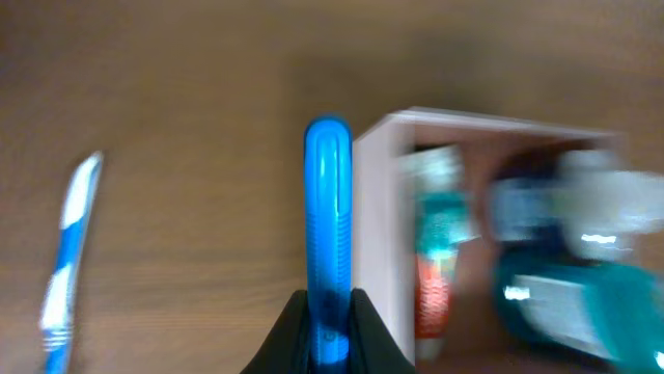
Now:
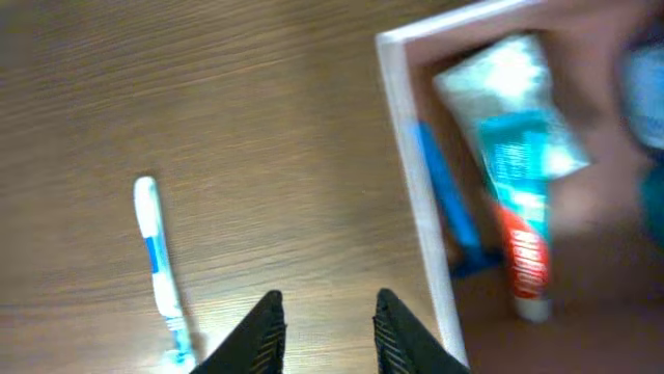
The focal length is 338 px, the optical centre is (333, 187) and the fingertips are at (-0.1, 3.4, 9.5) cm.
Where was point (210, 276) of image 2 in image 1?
[129, 285]
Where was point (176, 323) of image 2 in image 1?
[60, 337]
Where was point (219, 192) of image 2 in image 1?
[174, 197]
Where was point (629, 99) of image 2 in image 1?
[490, 208]
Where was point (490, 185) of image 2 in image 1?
[420, 241]
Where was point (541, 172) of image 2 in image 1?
[452, 238]
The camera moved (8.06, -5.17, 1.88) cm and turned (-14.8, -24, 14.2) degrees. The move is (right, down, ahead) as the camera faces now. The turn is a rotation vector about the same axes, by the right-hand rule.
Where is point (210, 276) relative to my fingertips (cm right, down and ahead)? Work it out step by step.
Same point in image 1: (129, 285)
Lens distortion: small
Corrected for the turn = (129, 285) rotated by (14.8, 24, -14.2) degrees = (309, 211)
Disparity in x = 309 - 210 = 99 px
Pixels from centre = 309 - 333 = -24 px
Depth = (focal length * move right - pixels from centre * move ahead) / disparity = (338 * 8.06 - (-24) * 1.88) / 99 = (2724.28 - (-45.12)) / 99 = 2769.4 / 99 = 28.0 cm
Right of the camera = (x - centre x) * depth / focal length = (210 - 333) * 28.0 / 338 = -10.2 cm
Down from the camera = (y - centre y) * depth / focal length = (276 - 187) * 28.0 / 338 = 7.4 cm
From the fingertips = (right, down, depth) - fingertips = (-10.2, 7.4, 28.0) - (-0.1, 3.4, 9.5) = (-10.1, 4.0, 18.5) cm
Between the fingers? no
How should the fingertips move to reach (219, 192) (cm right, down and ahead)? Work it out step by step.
Same point in image 1: (174, 197)
Lens distortion: small
Corrected for the turn = (174, 197) rotated by (14.8, 24, -14.2) degrees = (320, 130)
Disparity in x = 320 - 219 = 101 px
Pixels from centre = 320 - 333 = -13 px
Depth = (focal length * move right - pixels from centre * move ahead) / disparity = (338 * 8.06 - (-13) * 1.88) / 101 = (2724.28 - (-24.44)) / 101 = 2748.72 / 101 = 27.2 cm
Right of the camera = (x - centre x) * depth / focal length = (219 - 333) * 27.2 / 338 = -9.2 cm
Down from the camera = (y - centre y) * depth / focal length = (192 - 187) * 27.2 / 338 = 0.4 cm
From the fingertips = (right, down, depth) - fingertips = (-9.2, 0.4, 27.2) - (-0.1, 3.4, 9.5) = (-9.1, -3.0, 17.7) cm
Between the fingers? no
